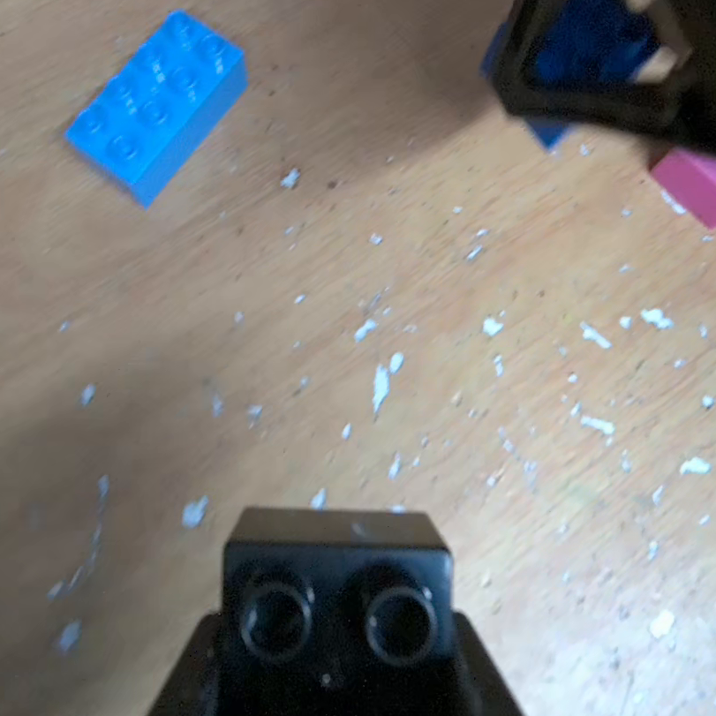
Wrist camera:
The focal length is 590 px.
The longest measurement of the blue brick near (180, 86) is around 0.061 meters.
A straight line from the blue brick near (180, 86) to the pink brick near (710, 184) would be 0.192 meters long.
